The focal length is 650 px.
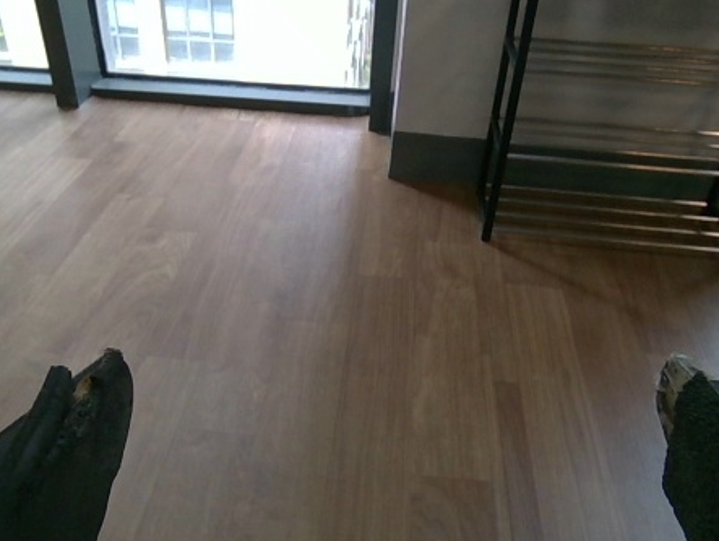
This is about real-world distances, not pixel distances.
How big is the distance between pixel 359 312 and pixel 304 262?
164 millimetres

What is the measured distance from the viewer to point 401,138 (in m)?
1.34

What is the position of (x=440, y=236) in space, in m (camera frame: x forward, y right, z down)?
(1.204, 0.149, -0.064)

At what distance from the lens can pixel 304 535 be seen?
2.365 feet

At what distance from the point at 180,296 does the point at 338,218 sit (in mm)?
353

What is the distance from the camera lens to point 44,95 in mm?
1682

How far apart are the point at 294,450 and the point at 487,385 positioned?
28.2cm

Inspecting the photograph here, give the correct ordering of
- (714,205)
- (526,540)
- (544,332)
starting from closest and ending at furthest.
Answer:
(526,540) < (544,332) < (714,205)

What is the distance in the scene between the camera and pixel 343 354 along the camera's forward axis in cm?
94.5

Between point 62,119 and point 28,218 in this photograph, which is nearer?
point 28,218

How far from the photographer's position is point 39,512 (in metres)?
0.07

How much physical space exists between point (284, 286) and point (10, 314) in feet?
1.42

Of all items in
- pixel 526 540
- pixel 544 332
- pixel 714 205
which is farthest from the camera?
pixel 714 205

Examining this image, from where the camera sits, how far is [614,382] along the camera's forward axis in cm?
92.0

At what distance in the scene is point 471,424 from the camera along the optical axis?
2.794ft

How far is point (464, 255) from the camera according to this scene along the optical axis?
115.7 cm

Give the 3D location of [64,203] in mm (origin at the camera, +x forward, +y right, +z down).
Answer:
(1260, -590, -133)

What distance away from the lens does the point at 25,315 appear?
993 mm

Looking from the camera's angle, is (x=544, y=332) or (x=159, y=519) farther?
(x=544, y=332)

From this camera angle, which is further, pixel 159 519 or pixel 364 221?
pixel 364 221

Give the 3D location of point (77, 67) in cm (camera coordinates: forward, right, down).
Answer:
(164.4, -74.4, -53.4)

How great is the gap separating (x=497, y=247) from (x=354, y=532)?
0.61 metres

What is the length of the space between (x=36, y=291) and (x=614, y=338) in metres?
0.92
